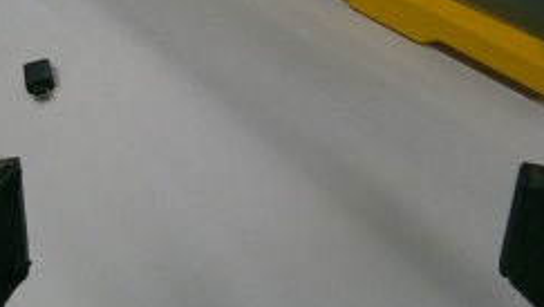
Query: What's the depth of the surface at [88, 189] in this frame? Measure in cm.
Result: 21.5 cm
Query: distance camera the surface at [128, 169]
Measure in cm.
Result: 22.2 cm
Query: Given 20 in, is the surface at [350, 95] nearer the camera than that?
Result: yep
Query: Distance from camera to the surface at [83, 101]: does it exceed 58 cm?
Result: nope
